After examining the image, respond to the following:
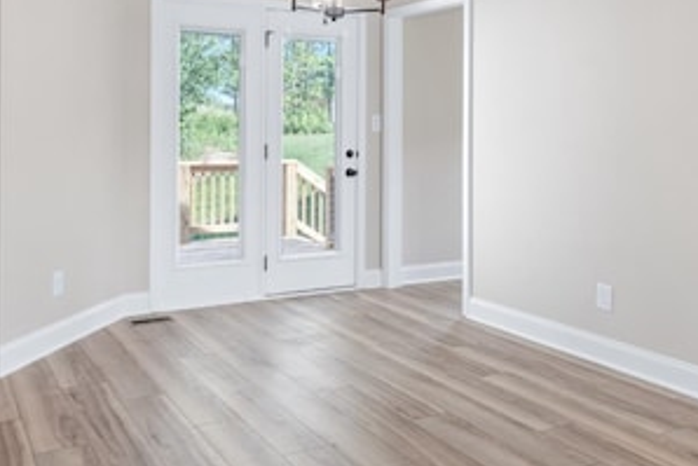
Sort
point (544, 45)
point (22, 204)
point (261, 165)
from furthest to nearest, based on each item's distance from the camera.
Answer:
point (261, 165) → point (544, 45) → point (22, 204)

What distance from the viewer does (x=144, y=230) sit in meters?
4.60

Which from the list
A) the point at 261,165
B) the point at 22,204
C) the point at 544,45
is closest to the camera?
the point at 22,204

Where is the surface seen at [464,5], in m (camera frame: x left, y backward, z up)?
(-0.76, -4.64, 1.53)

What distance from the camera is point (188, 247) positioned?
15.9 feet

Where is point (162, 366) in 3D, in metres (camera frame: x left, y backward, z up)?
(0.99, -3.67, -0.69)

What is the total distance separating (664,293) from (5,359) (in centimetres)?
332

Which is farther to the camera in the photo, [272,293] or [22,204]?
[272,293]

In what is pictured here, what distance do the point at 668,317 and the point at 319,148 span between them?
256 cm

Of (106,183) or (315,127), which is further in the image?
(315,127)

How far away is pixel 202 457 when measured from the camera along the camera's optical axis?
271cm

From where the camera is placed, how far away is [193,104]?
4689mm

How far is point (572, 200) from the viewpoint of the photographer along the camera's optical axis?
13.5 feet

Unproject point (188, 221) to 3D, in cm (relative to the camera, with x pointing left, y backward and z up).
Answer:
(114, -481, 9)

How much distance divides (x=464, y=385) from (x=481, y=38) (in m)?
2.24

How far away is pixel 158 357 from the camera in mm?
3812

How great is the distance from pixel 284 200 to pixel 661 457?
2.99 metres

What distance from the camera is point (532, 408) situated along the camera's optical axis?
3.39 meters

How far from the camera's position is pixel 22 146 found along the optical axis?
11.4 ft

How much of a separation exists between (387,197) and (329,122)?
752 mm

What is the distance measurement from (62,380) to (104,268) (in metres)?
1.07

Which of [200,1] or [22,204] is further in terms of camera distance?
[200,1]

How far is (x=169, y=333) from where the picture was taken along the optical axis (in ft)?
13.9
